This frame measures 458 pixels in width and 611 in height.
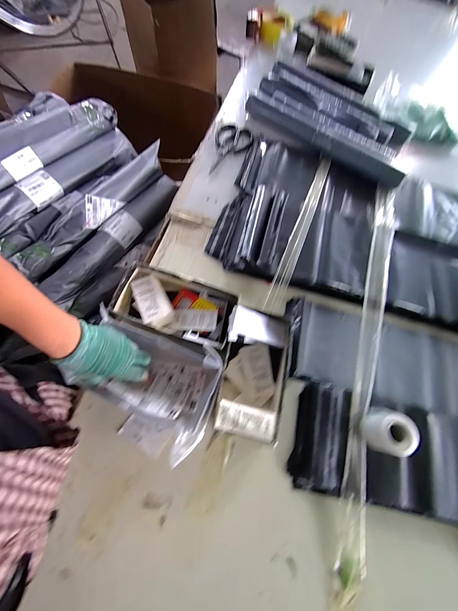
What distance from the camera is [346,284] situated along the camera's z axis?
489 mm

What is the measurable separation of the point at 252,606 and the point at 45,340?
468mm

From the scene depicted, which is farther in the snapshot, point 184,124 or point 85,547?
point 184,124

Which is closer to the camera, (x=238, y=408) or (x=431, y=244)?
(x=238, y=408)

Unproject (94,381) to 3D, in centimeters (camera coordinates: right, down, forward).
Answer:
(-20.6, 11.6, 36.6)

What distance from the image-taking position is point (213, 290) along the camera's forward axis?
0.465 metres

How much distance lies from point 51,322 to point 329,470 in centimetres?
46.4

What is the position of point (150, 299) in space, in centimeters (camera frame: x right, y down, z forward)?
(-14.7, -1.2, 45.1)

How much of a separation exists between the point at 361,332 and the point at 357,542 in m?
0.329

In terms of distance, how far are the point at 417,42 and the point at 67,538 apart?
2.000 metres

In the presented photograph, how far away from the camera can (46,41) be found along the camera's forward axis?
1450 mm

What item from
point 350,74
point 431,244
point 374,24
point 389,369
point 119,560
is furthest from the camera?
point 374,24

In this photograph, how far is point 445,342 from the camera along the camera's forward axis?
18.85 inches

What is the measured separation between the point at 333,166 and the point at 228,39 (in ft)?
6.751

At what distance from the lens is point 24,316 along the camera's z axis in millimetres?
287

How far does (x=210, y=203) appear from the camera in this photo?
1.921 feet

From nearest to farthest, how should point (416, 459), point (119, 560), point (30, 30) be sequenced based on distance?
point (119, 560)
point (416, 459)
point (30, 30)

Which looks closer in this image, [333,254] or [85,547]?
[85,547]

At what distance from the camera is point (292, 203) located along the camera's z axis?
55.5 cm

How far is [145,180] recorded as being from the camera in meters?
0.641

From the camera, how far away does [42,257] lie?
1.673 ft

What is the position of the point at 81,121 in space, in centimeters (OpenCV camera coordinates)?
(-37.1, -46.1, 60.0)

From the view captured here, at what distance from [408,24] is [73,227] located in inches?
63.79
